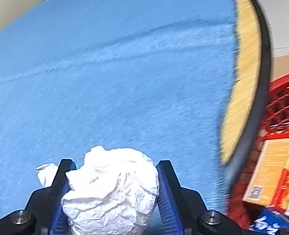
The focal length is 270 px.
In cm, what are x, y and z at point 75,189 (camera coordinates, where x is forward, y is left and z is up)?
(9.4, 2.5, -2.7)

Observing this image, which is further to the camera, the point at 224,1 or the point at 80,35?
the point at 80,35

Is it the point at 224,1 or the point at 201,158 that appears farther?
the point at 224,1

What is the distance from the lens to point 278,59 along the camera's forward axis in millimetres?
445

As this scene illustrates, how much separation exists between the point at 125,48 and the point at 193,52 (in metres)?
0.101

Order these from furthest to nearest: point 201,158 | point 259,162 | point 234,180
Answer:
point 259,162 > point 201,158 > point 234,180

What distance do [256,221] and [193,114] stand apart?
5.02 inches

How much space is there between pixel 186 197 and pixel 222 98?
14.7 centimetres

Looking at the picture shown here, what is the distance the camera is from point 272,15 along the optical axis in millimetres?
1234

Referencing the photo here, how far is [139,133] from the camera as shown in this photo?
0.780 ft

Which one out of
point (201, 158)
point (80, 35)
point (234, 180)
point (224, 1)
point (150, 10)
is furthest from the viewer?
point (80, 35)

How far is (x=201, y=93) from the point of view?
23.7 cm

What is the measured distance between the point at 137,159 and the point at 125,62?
0.229m

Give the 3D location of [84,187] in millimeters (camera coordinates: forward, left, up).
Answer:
(94, 21, -26)

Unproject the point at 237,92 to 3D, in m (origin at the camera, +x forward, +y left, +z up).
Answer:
(0.220, -0.080, 0.020)

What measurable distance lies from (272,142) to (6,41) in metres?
0.676

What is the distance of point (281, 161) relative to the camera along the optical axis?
246 millimetres

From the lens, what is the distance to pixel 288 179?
23.8 centimetres

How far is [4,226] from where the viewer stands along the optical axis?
2.67 inches

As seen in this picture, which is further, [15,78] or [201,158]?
[15,78]

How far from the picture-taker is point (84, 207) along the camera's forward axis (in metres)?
0.090

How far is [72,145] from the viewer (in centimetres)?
26.2
